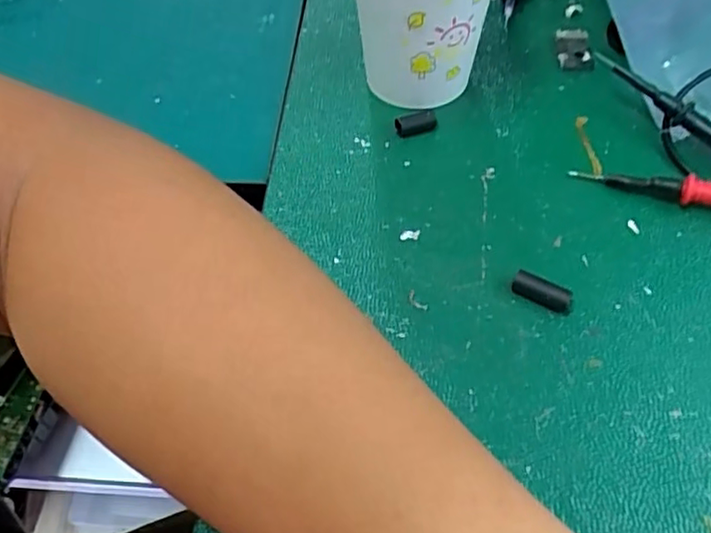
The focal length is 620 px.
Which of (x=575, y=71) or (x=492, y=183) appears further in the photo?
(x=575, y=71)

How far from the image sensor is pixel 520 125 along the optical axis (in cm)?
30.5

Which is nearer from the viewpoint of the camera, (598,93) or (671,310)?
(671,310)

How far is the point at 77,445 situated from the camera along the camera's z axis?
79.4cm

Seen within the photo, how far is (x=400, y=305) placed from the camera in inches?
9.66

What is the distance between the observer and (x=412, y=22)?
269mm

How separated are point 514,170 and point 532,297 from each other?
7.2 cm

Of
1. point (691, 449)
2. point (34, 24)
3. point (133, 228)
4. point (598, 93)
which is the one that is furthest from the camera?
point (34, 24)

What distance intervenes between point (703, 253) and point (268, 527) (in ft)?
0.679

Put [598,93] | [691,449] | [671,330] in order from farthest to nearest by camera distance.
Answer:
[598,93] → [671,330] → [691,449]

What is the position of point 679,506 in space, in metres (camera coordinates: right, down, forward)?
(0.102, 0.076, 0.199)

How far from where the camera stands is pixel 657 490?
202mm

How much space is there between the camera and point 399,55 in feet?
0.966

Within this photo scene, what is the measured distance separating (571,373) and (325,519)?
0.122m

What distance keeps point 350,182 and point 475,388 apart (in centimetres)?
11.3

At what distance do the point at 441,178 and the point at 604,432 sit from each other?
0.424ft

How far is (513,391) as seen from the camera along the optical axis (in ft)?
0.734

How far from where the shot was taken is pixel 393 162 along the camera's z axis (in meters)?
0.296

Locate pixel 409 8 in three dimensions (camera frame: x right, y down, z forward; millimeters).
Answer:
(23, -110, 266)

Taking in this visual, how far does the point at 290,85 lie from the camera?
33.3 centimetres

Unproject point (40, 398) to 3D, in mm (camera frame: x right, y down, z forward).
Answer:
(-386, 161, 757)

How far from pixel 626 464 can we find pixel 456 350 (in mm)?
67
